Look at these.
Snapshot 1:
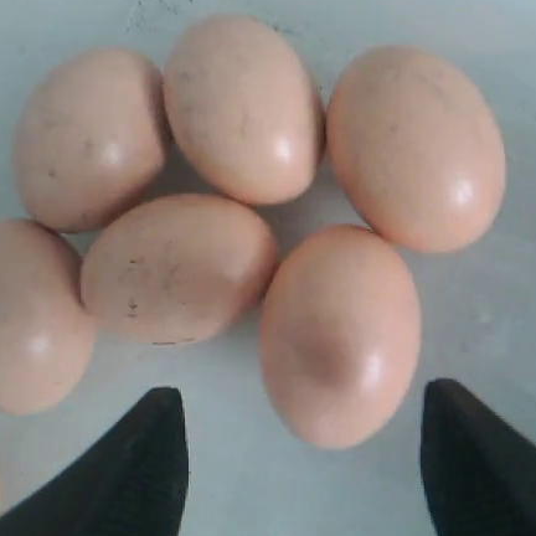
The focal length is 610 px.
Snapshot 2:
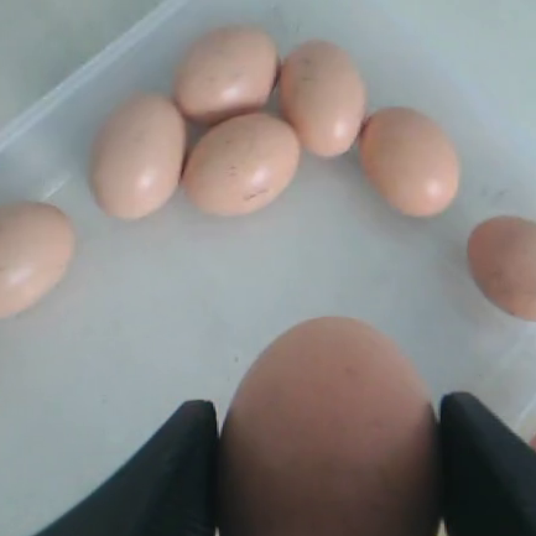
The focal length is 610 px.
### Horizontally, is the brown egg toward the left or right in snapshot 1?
right

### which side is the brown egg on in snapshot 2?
right

